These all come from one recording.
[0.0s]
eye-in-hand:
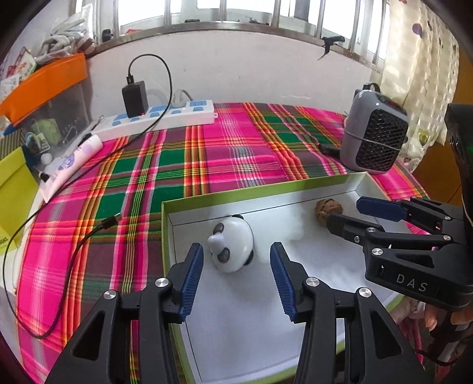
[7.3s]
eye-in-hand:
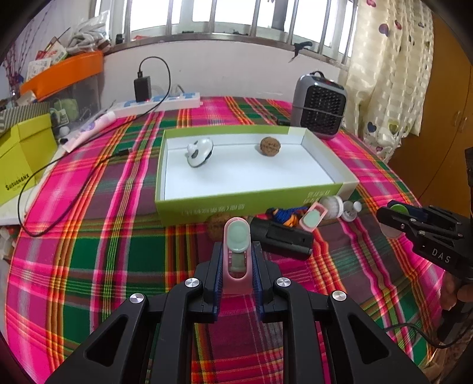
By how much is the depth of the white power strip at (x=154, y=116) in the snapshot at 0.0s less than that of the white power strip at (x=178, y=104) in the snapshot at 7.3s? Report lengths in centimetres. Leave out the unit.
10.3

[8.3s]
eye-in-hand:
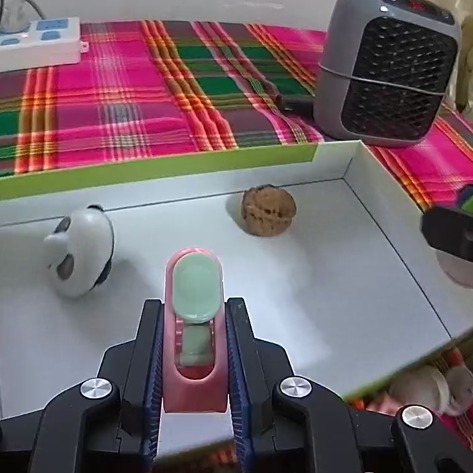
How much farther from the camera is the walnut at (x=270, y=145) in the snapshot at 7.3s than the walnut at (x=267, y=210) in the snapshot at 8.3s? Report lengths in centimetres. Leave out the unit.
4.3

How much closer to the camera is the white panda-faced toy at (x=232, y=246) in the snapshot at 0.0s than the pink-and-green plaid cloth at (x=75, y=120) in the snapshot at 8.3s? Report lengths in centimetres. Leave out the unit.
15.6

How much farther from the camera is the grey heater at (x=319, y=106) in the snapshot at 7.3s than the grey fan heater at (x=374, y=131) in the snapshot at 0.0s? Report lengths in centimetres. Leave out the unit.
11.1

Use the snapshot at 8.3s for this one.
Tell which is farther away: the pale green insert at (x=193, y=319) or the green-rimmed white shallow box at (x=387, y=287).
green-rimmed white shallow box

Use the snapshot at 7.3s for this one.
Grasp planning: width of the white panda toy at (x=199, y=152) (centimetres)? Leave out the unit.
4.0

